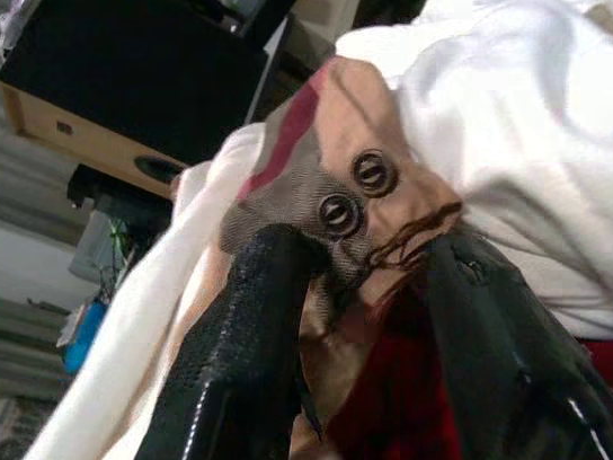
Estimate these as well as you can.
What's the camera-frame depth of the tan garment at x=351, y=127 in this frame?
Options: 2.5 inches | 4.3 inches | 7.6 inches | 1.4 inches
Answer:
4.3 inches
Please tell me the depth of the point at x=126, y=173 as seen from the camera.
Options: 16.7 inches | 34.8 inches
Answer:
34.8 inches
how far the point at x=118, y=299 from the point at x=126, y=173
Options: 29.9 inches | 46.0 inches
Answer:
29.9 inches
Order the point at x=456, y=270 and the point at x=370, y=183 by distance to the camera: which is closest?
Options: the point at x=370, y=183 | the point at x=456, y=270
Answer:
the point at x=456, y=270
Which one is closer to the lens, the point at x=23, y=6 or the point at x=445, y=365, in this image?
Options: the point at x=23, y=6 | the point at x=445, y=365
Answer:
the point at x=445, y=365
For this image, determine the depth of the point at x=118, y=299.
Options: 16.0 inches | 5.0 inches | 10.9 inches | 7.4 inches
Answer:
7.4 inches
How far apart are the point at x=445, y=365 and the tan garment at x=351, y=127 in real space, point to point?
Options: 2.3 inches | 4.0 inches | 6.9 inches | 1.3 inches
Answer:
2.3 inches
